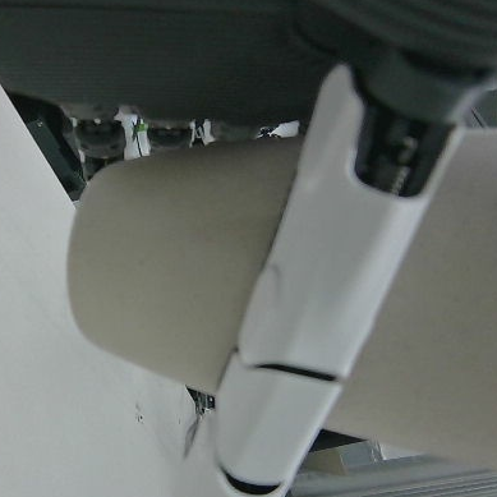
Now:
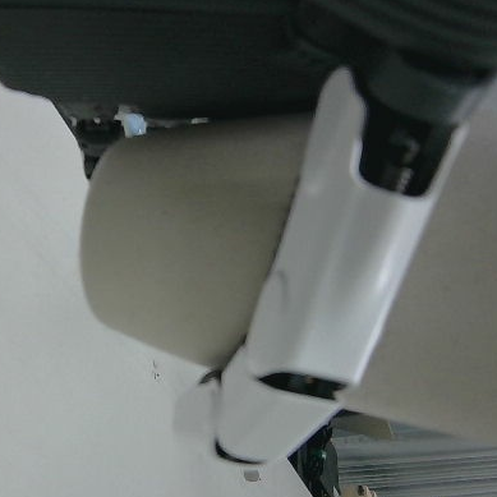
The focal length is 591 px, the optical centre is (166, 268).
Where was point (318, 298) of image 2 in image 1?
moved
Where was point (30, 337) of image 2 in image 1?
[23, 380]
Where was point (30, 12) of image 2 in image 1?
on the gripper
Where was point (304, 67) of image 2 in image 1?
on the gripper
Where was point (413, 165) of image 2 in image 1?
on the gripper
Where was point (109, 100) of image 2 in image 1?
on the gripper
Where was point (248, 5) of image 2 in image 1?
on the gripper
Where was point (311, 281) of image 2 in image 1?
moved
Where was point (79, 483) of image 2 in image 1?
out of view
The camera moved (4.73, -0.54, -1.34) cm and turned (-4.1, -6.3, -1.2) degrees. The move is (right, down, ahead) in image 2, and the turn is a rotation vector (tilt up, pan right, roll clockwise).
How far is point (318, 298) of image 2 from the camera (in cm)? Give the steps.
Same point in image 1: it moved, so can't triangulate
Depth by eye ≈ 8.2 cm
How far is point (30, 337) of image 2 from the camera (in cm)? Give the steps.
Same point in image 1: (23, 380)
Lens distortion: small
With the camera's turn undone = (23, 380) rotated by (4.1, 6.3, 1.2) degrees = (90, 333)
Parallax in x = 90 − 30 = 60 px
Pixels from centre = 90 − 166 = -76 px
Depth = (focal length × move right − pixels from centre × move ahead) ÷ parallax = (591 × 4.73 − (-76) × (-1.34)) ÷ 60 = (2795.43 − 101.84) ÷ 60 = 2693.59 ÷ 60 = 44.9 cm
